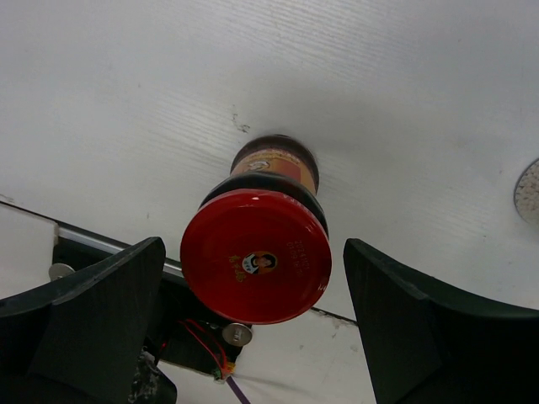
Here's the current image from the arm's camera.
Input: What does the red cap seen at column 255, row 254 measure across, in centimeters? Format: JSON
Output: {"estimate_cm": 6.3}
